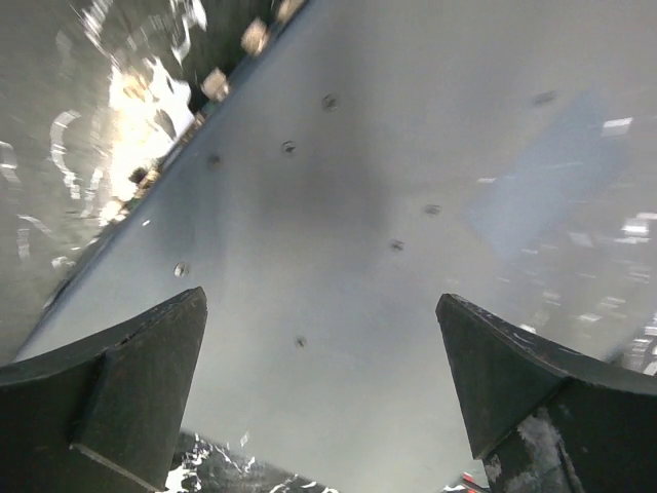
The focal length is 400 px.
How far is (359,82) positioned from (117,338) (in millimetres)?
120

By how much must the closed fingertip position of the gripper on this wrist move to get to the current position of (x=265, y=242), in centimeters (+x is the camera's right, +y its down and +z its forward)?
(-2.6, -2.2, 2.3)

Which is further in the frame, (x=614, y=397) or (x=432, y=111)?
(x=432, y=111)

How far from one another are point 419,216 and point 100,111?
150mm

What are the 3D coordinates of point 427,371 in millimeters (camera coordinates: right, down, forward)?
(57, 71, 233)

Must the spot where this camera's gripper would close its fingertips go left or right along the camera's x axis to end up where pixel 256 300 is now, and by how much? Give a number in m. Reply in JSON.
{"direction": "left", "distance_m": 0.032}

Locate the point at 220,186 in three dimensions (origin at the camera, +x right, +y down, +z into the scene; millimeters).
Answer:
(-43, -25, 157)

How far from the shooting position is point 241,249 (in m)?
0.171

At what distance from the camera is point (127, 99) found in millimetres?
175

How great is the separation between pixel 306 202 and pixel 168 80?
0.083 m

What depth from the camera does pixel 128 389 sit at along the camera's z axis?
8.8cm

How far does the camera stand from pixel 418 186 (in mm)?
178

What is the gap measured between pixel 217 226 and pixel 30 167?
0.309 feet

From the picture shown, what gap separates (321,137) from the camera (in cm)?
15.8

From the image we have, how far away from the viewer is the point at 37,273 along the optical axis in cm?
20.0

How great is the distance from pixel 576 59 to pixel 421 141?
0.249 ft

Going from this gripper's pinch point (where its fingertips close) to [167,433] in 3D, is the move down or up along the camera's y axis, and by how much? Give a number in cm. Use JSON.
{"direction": "down", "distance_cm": 3.2}

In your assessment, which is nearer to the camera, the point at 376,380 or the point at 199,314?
the point at 199,314

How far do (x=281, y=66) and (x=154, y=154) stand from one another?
0.269 feet

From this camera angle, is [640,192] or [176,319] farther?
[640,192]

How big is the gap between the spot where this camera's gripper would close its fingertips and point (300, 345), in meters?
0.062

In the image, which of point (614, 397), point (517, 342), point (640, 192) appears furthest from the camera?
point (640, 192)

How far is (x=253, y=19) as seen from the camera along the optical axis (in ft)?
0.567

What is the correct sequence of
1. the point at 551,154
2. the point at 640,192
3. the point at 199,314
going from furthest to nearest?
the point at 640,192 > the point at 551,154 > the point at 199,314

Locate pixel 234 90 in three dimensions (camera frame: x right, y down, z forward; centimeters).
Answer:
(-3.6, -5.9, 14.8)

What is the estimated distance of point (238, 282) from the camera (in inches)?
7.01

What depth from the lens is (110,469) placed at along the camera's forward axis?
8.1cm
